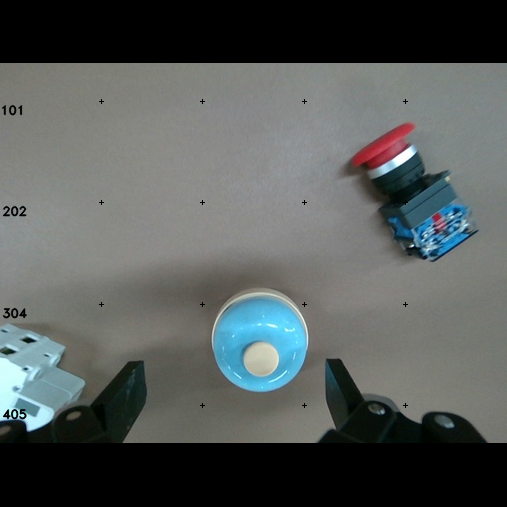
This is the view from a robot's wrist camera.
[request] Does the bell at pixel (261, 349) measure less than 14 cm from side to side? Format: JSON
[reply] {"estimate": true}
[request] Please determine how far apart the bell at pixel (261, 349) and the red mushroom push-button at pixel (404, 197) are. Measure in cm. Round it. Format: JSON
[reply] {"estimate_cm": 12}
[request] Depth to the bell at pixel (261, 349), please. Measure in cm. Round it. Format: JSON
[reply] {"estimate_cm": 17}
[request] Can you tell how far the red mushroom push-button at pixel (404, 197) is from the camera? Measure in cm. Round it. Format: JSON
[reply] {"estimate_cm": 18}
